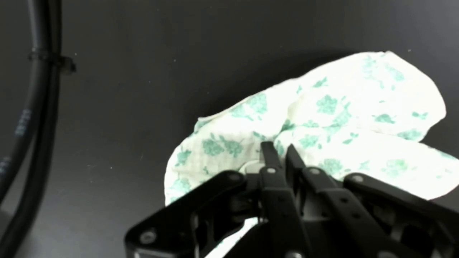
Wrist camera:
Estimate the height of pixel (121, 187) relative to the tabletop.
about 0.0 cm
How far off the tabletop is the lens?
about 16.6 cm
